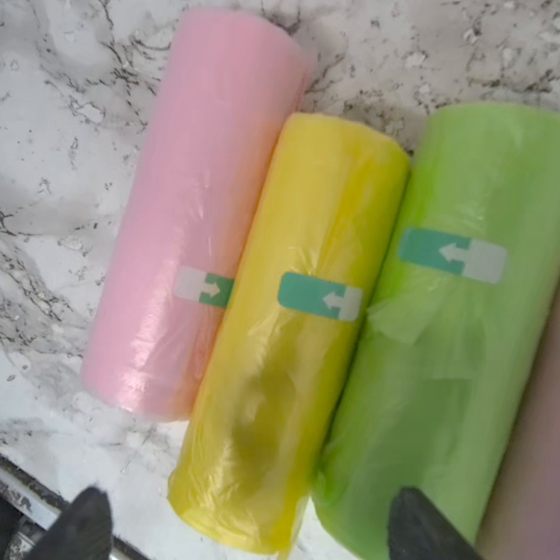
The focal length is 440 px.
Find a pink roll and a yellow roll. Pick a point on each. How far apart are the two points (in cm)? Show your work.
Pink roll: at (236, 74), depth ≈ 14.6 cm
Yellow roll: at (332, 194), depth ≈ 12.9 cm
Offset across the image ≈ 4.9 cm
Depth offset = 14.6 - 12.9 = 1.7 cm
Total distance = sqrt(offset across the image^2 + depth offset^2) = sqrt(4.9^2 + 1.7^2) = 5.2 cm
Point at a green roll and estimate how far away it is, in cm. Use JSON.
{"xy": [505, 161], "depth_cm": 11.9}
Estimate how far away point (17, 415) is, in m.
0.212
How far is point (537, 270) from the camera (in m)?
0.119
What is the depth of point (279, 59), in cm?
14.7
